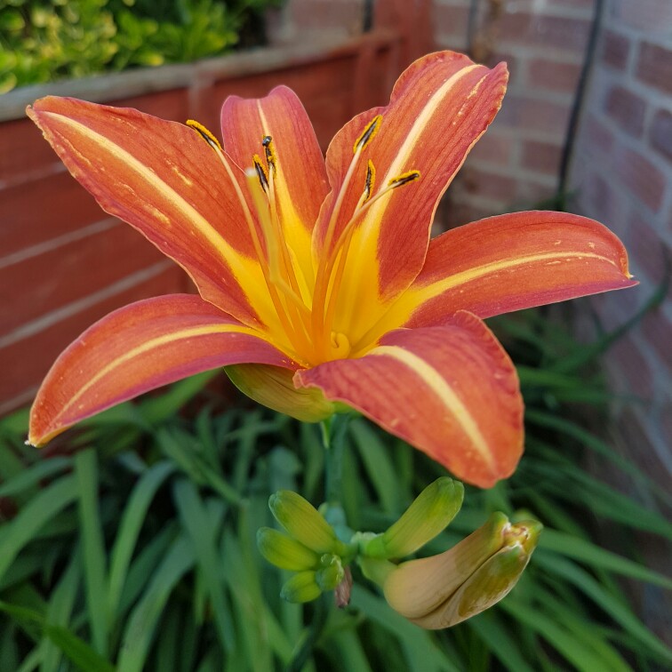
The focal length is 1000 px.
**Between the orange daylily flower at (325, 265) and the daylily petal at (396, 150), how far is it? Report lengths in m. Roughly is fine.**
approximately 0.03 m

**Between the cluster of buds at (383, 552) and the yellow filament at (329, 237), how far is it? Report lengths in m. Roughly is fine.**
approximately 0.07 m

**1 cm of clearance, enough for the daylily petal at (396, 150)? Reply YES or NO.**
NO

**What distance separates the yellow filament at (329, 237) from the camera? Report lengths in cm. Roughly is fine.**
approximately 20 cm

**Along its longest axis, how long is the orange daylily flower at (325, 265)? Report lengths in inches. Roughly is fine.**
approximately 4 in

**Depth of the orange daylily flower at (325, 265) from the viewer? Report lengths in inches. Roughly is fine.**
approximately 8 in

